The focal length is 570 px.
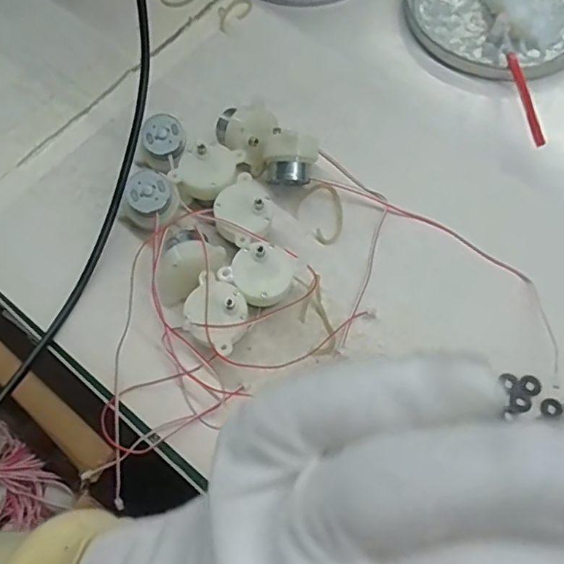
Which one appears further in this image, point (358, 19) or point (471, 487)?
point (358, 19)

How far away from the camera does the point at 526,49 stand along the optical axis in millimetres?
385

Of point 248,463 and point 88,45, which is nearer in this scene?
point 248,463

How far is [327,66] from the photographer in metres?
0.382

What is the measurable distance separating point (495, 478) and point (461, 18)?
1.221 ft

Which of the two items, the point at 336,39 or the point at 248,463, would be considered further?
the point at 336,39

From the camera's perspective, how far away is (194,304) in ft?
0.937

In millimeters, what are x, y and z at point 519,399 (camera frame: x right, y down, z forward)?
(120, 60, 290)

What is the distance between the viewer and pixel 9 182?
34.3 cm

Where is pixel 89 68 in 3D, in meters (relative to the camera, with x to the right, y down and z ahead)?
(-0.130, -0.144, 0.380)

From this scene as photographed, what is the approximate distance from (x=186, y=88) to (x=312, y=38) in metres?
0.096

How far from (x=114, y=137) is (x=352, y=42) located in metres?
0.172

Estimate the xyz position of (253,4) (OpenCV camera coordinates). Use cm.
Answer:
(-2.0, -19.6, 40.4)

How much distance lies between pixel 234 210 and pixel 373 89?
14.0cm

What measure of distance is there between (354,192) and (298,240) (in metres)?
0.046

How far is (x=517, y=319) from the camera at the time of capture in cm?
30.2

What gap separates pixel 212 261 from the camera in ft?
0.949

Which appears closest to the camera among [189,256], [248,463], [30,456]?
[248,463]

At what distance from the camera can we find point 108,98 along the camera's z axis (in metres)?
0.372

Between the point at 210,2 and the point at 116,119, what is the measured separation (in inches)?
4.55

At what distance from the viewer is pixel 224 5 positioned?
0.402m

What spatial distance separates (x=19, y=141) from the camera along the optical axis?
0.354 m

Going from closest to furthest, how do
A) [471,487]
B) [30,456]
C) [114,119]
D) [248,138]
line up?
[471,487], [248,138], [114,119], [30,456]
